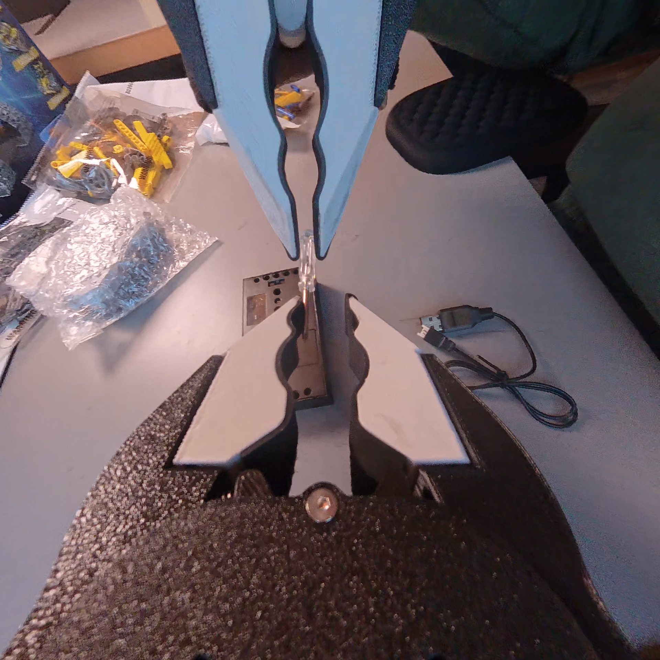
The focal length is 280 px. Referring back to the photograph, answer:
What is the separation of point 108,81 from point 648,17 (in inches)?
26.80

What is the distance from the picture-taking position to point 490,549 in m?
0.047

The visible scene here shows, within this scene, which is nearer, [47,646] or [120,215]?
[47,646]

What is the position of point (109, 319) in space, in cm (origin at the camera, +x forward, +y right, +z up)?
(23.4, -18.7, 0.9)

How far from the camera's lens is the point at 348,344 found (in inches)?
8.12

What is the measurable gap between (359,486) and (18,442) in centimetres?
26.5

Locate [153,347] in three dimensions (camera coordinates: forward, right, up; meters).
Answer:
(0.234, -0.149, -0.015)

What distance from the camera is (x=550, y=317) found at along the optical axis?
0.189 meters

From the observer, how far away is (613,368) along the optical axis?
6.65 inches

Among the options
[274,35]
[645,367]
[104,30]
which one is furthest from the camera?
[104,30]

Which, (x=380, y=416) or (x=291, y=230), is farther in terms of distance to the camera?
(x=291, y=230)

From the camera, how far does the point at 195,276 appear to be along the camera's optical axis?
0.263m

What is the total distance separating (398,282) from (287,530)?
0.199 metres

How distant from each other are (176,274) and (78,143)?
242mm

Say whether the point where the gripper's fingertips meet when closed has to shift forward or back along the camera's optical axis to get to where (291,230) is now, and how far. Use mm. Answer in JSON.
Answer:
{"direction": "back", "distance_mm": 24}

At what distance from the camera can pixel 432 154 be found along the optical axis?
25.8 centimetres

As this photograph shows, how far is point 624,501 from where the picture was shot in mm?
141

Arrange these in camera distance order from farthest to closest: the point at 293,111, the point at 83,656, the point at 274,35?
1. the point at 293,111
2. the point at 274,35
3. the point at 83,656

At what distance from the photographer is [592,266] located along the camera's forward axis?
0.665ft

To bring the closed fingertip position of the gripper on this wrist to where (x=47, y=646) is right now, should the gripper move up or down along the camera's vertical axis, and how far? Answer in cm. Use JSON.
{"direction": "down", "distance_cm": 5.8}

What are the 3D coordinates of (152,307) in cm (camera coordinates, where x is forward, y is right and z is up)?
(25.5, -16.3, 2.1)

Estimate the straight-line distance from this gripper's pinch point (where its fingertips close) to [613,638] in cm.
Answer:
13.4

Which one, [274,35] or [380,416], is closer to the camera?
[380,416]

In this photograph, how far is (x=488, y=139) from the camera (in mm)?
250

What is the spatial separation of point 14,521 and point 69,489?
0.040 meters

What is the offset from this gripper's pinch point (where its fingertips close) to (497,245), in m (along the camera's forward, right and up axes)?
(0.069, 0.134, 0.053)

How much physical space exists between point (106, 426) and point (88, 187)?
289 mm
